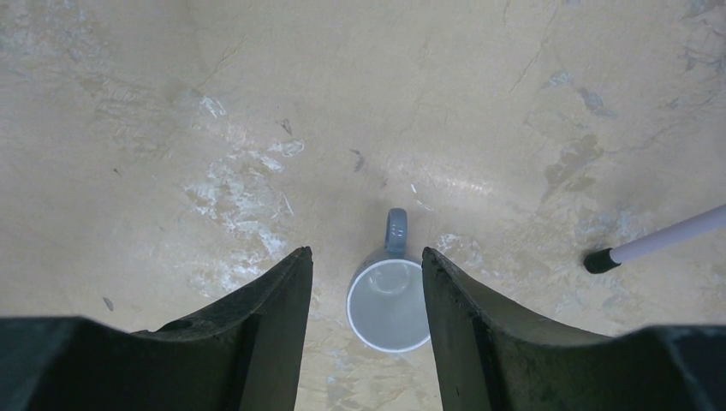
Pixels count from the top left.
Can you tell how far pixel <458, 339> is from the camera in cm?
Looks like 9.1 cm.

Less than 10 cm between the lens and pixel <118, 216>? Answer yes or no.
no

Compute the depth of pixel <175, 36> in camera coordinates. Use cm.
It's 31.7 cm away.

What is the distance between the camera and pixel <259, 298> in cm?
Its depth is about 9.2 cm.

